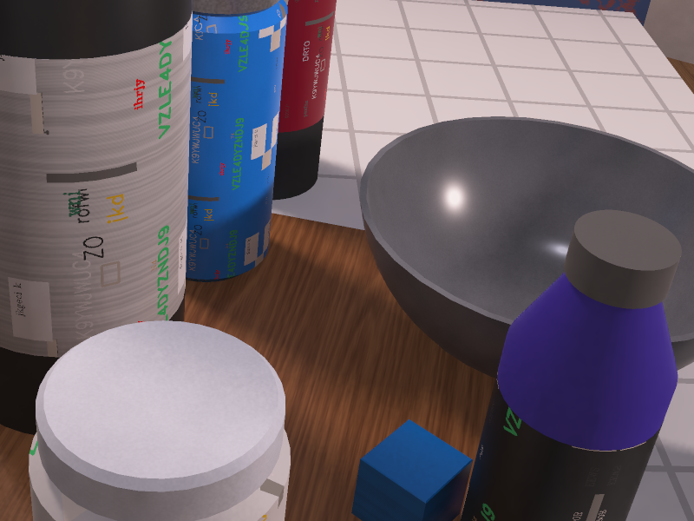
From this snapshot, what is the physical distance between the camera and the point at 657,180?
50.9 cm

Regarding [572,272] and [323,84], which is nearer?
[572,272]

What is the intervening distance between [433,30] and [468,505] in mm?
479

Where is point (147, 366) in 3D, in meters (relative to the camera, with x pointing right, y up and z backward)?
(-0.050, -0.027, -0.266)

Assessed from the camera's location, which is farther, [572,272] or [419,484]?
[419,484]

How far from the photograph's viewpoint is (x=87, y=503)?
9.53 inches

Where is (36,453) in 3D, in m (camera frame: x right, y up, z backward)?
(-0.077, -0.048, -0.262)

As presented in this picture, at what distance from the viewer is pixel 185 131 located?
37.0 centimetres

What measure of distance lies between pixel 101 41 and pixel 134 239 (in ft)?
0.246

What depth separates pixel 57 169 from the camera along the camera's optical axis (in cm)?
33.6

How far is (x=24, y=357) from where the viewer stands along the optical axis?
0.380m

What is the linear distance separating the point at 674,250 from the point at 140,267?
0.594 ft

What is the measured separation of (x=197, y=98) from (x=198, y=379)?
0.194 metres

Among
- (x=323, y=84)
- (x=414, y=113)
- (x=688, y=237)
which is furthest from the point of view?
(x=414, y=113)

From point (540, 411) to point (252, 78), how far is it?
19.6 centimetres

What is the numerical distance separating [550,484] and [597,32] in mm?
549

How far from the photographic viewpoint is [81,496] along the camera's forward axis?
24.2 cm

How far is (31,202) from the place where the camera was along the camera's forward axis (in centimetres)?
34.2

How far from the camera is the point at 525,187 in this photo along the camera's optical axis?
1.737 ft

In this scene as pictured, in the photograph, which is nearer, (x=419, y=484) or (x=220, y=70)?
(x=419, y=484)

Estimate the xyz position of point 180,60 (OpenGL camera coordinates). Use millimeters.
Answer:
(-54, 65, -348)

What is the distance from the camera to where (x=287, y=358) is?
0.454 metres

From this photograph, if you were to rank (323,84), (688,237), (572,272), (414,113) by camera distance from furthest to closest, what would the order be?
1. (414,113)
2. (323,84)
3. (688,237)
4. (572,272)
